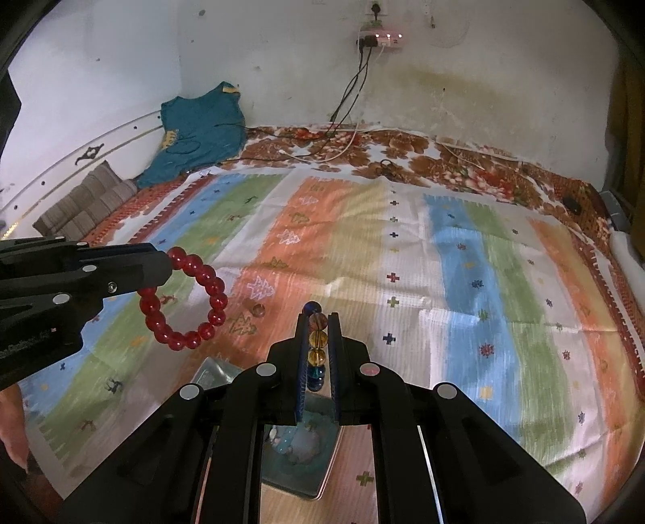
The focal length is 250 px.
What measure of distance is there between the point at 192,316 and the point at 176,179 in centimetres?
60.7

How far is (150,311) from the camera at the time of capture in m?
0.111

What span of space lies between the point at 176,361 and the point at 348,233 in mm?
353

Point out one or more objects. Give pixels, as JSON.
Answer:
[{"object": "multicoloured bead bracelet", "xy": [316, 346]}]

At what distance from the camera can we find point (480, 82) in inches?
22.83

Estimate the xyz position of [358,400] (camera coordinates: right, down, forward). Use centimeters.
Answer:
(1.1, 4.3, 6.8)

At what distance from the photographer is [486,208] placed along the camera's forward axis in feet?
1.801

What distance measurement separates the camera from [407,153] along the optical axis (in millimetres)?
744

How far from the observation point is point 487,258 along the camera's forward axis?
40.0cm

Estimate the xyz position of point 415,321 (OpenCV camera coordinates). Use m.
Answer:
(0.122, 0.076, 0.302)

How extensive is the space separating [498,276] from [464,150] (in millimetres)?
603

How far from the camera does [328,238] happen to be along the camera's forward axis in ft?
1.461

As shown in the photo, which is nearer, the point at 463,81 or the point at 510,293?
the point at 510,293

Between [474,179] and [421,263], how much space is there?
495 mm

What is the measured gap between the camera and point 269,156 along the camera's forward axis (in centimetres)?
77.5

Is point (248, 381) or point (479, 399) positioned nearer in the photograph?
point (248, 381)

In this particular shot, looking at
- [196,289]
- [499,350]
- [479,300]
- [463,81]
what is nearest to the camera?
[499,350]

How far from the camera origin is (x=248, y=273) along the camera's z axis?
0.368 m
